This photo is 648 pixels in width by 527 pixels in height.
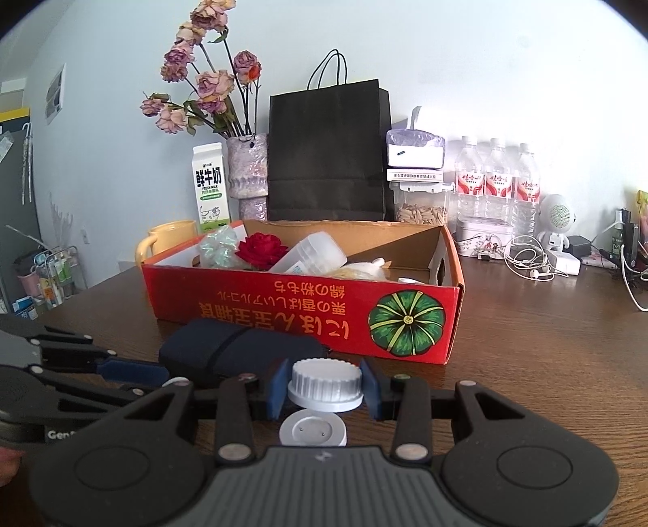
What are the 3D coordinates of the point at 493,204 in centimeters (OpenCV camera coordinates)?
(33.7, -17.6, 51.8)

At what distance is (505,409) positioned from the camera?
70 mm

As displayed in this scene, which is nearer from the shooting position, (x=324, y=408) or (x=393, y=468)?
(x=393, y=468)

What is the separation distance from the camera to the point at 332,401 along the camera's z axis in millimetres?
121

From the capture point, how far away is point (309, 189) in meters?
0.598

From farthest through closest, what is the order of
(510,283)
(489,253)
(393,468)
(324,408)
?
(489,253) → (510,283) → (324,408) → (393,468)

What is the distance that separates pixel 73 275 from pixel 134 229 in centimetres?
91.7

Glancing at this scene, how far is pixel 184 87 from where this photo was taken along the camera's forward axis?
2.338 feet

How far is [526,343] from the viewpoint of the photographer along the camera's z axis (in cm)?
24.6

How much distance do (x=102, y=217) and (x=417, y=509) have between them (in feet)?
5.169

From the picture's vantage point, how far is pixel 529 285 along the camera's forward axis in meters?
0.371

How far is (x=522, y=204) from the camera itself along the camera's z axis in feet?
1.615

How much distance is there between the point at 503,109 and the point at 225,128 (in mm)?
617

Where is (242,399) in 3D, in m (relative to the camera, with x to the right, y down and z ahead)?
(-0.023, 0.030, 0.080)

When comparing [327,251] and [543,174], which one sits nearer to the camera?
[327,251]

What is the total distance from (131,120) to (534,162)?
4.238 ft

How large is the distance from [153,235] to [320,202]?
0.331m

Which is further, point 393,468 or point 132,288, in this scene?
point 132,288

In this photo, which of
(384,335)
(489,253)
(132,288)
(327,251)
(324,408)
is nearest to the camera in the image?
(324,408)

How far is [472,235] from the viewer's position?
1.569 feet

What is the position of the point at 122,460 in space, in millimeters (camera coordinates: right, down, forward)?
(-42, 35, 44)

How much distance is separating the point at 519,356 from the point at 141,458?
28.3 centimetres

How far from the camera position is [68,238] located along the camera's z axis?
1.374m
